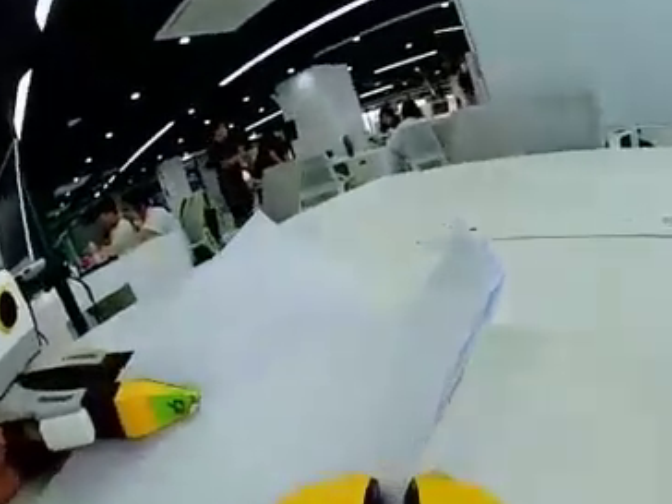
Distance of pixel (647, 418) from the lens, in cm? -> 10.2 cm
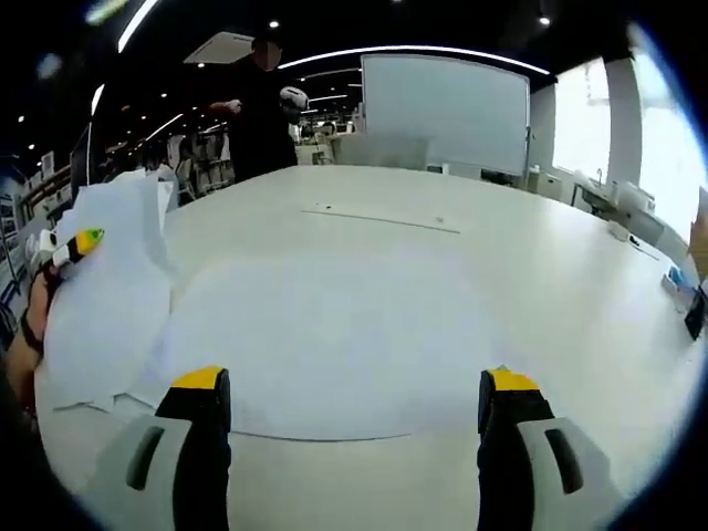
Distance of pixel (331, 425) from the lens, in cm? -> 10.8 cm
